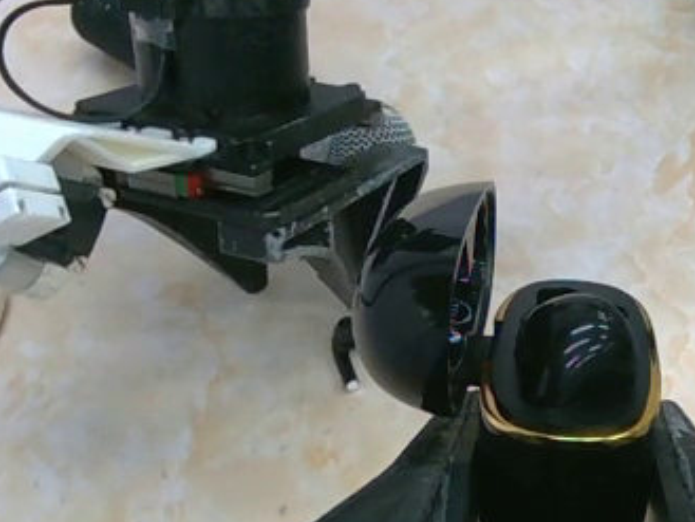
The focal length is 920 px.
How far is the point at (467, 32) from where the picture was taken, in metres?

0.527 m

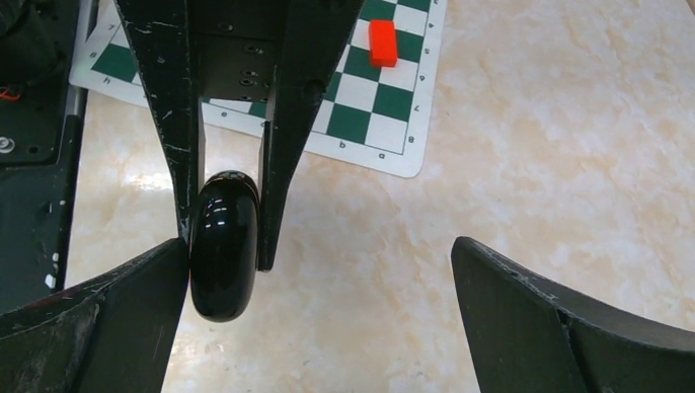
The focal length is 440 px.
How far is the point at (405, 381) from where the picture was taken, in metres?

0.339 m

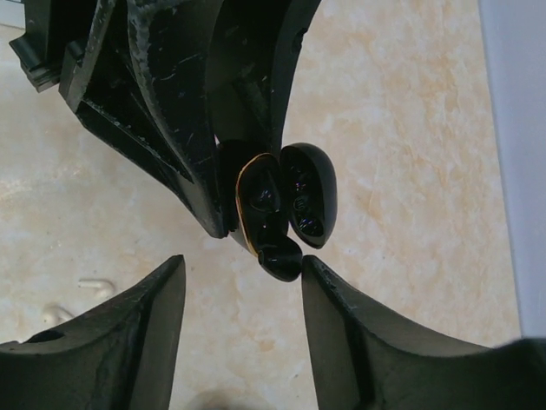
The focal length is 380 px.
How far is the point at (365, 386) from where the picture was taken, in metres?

0.065 m

